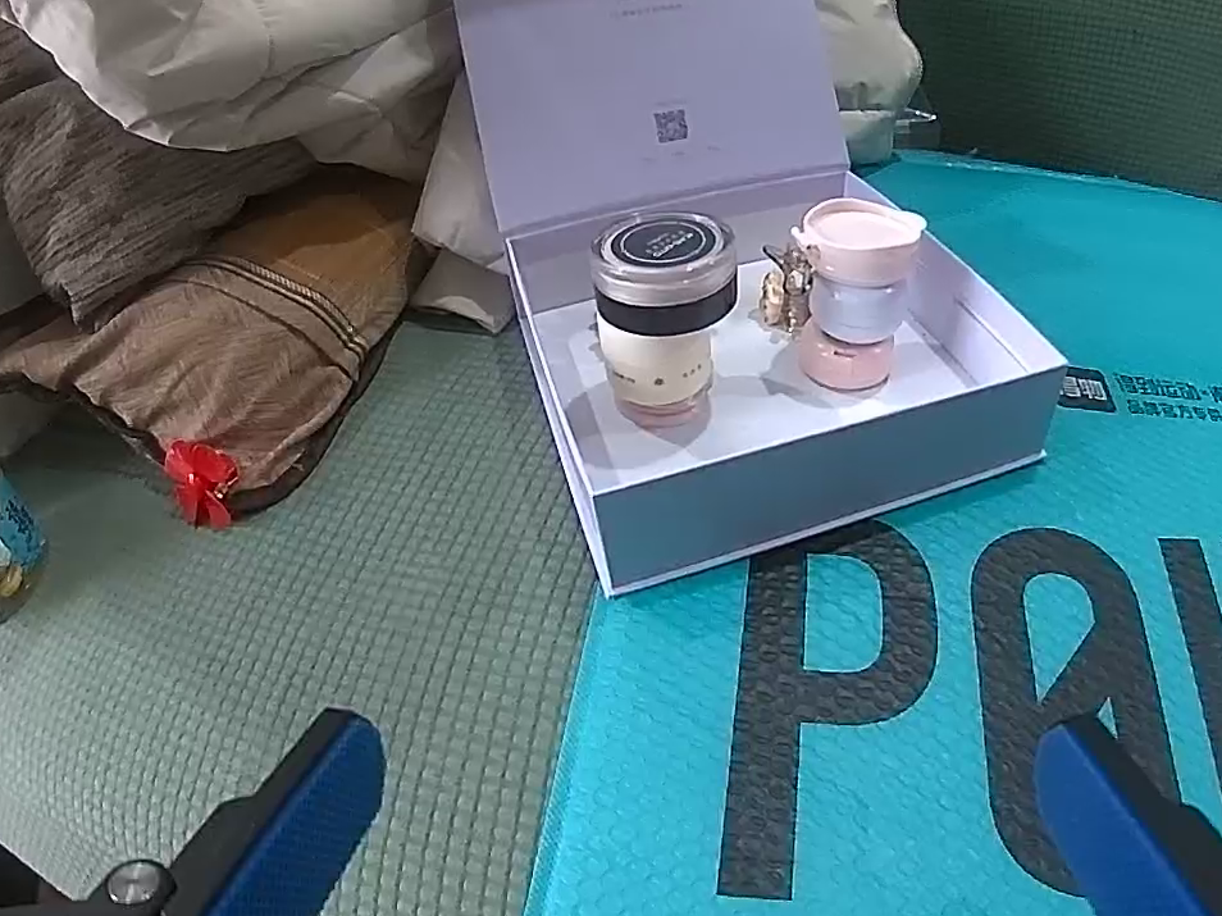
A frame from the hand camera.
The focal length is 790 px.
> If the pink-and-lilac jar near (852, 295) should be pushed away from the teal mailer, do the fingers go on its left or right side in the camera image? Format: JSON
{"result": "right"}
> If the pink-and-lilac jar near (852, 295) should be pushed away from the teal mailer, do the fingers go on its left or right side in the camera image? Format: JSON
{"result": "right"}
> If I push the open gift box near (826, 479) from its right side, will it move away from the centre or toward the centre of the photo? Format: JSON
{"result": "toward the centre"}
